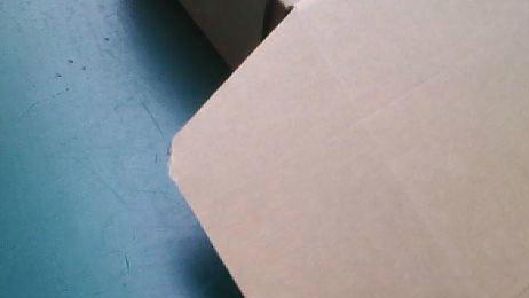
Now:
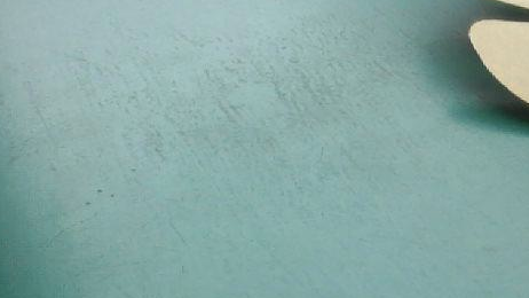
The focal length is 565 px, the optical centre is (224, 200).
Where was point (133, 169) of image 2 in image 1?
[105, 37]
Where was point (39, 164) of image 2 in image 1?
[4, 22]
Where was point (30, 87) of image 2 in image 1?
out of view
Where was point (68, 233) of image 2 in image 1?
[39, 108]
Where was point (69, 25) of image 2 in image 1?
out of view
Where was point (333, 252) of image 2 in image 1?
hidden
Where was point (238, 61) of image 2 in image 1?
out of view
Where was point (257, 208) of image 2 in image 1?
hidden
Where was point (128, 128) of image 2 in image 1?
out of view
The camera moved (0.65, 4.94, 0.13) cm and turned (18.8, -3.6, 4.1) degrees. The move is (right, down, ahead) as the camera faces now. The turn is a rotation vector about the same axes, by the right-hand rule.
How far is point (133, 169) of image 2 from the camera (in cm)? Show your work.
In image 1: (105, 37)
Lens distortion: small
With the camera's turn undone = (105, 37) rotated by (-18.8, 3.6, -4.1) degrees = (141, 235)
Parallax in y = 235 - 169 = 66 px
Pixels from centre = 235 - 200 = 35 px
Depth = (focal length * move down - pixels from centre * move ahead) / parallax = (565 * 4.94 - 35 * 0.13) / 66 = (2791.1 - 4.55) / 66 = 2786.55 / 66 = 42.2 cm
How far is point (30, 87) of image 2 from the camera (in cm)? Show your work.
In image 1: out of view, so can't triangulate
Depth by eye ≈ 49.8 cm
